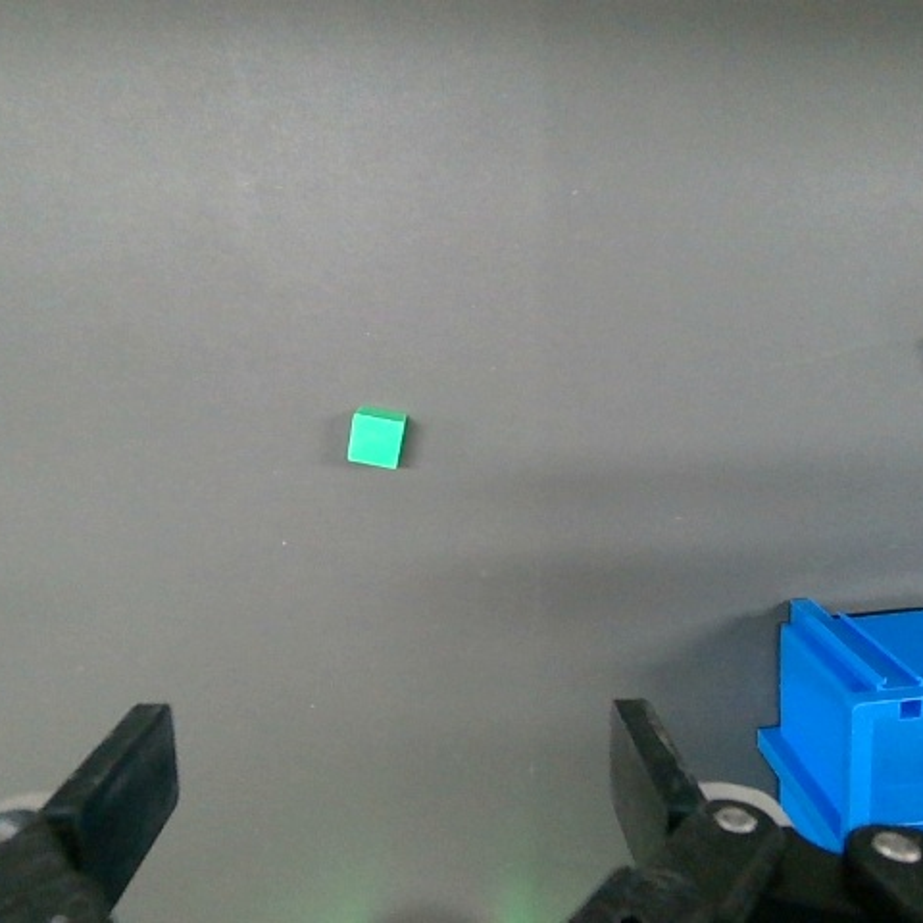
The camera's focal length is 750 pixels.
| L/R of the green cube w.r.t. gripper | Left |
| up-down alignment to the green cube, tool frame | Up by 59 millimeters |
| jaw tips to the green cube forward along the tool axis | 381 millimeters |
